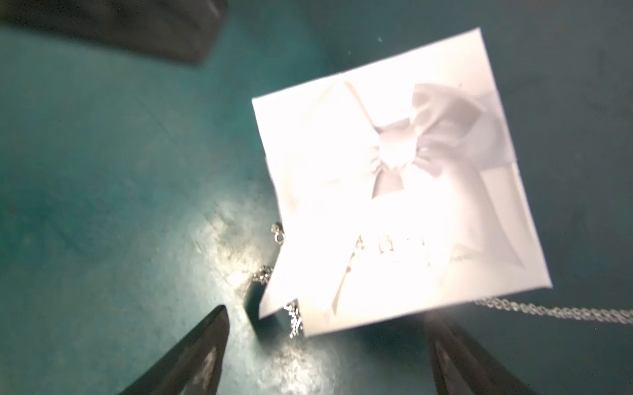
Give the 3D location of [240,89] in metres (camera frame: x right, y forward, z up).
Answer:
(-0.041, 0.112, 0.049)

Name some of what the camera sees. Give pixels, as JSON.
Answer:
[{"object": "necklace", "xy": [548, 311]}, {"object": "box", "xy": [393, 191]}]

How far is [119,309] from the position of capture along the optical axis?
0.378ft

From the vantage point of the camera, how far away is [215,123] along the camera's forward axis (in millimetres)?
113

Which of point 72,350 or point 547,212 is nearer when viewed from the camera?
point 547,212

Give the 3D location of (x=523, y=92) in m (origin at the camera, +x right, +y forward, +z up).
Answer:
(0.088, 0.097, 0.041)

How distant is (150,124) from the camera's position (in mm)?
117

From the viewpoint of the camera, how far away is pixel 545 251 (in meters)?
0.094

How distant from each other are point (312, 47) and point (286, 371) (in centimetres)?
14.6

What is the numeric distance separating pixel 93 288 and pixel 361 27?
0.608 feet

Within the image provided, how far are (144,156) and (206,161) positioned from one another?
36mm

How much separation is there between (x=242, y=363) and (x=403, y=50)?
0.159 meters

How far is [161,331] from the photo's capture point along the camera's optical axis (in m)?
0.112

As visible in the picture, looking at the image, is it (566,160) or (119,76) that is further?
(119,76)

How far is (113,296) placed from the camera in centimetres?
11.6

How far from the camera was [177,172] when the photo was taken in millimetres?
114

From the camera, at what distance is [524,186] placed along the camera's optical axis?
3.78 inches
